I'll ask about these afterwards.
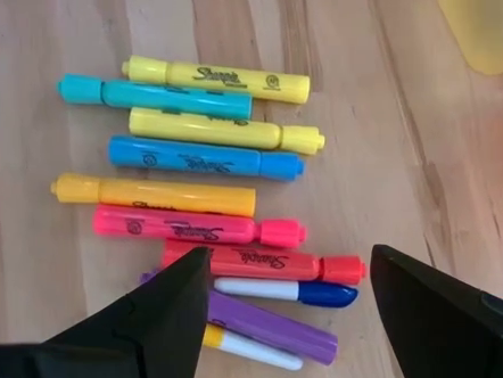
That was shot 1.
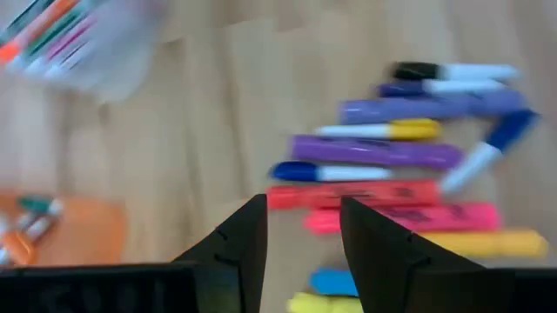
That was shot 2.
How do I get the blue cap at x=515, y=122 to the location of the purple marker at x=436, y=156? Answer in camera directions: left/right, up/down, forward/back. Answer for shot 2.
5.8 cm left, 2.3 cm down, 0.5 cm back.
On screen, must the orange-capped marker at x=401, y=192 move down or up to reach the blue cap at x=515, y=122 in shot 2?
Up.
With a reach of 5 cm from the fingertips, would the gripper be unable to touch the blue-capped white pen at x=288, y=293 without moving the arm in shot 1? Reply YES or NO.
YES.
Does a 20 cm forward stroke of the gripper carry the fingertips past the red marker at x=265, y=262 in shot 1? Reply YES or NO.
YES.
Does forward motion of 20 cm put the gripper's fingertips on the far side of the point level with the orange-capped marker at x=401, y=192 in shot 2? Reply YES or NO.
YES.
